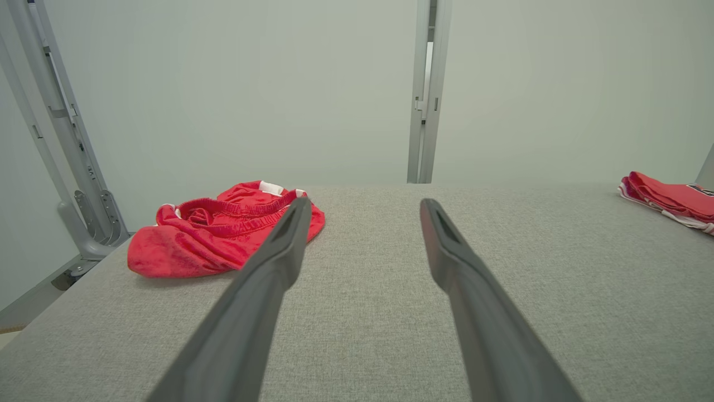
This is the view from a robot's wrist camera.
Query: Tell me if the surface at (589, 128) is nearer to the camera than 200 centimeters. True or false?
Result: True.
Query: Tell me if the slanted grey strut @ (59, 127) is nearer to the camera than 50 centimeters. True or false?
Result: False.
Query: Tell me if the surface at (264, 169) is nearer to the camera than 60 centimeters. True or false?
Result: False.
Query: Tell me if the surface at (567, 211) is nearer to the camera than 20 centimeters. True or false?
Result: False.
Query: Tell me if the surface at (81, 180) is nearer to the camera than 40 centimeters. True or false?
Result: False.
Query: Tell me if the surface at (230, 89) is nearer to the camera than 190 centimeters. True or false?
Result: True.
